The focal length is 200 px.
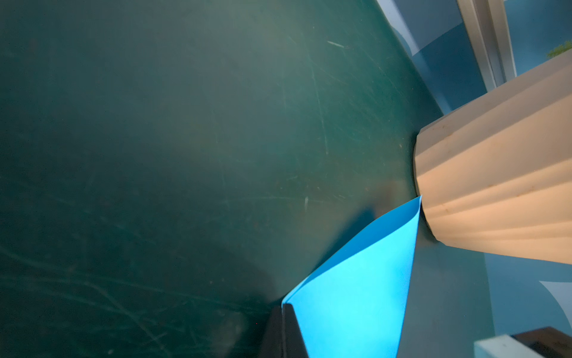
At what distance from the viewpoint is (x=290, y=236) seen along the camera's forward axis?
10.9 centimetres

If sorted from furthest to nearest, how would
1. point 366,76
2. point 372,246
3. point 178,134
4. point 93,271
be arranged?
point 366,76 → point 372,246 → point 178,134 → point 93,271

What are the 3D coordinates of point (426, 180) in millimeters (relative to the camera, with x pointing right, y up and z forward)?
(148, 7, 206)

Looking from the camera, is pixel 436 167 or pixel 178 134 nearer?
pixel 178 134

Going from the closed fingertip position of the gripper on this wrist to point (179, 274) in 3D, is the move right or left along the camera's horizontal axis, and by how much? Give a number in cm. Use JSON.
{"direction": "left", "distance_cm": 3.9}

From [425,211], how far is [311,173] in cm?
16.1

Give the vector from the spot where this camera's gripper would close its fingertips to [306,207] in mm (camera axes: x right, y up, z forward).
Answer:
(14, 40, 24)

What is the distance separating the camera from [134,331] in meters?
0.066

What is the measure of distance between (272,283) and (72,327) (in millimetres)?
70

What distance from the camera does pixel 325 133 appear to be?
0.140 meters

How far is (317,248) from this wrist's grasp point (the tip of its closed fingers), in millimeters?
36

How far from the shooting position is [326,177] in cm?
13.4

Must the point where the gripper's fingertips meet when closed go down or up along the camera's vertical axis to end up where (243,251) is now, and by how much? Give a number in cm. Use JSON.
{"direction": "up", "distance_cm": 2.3}

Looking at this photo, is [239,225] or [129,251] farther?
[239,225]

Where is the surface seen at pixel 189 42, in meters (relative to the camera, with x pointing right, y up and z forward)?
(-0.042, 0.062, 0.090)

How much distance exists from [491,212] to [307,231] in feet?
0.563

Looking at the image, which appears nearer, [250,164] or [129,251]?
[129,251]

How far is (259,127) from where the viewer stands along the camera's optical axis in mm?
107

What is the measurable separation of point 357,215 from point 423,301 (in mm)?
129

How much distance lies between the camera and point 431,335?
198mm

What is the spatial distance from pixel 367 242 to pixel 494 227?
0.432 ft

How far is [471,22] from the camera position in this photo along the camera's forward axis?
21.0 cm

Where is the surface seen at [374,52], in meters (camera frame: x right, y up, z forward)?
(0.095, 0.131, 0.206)

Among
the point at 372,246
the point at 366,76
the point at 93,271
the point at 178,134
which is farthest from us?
the point at 366,76

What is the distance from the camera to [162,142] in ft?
0.257

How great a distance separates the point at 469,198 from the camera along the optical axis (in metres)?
0.179

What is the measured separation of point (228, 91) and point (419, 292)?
233 mm
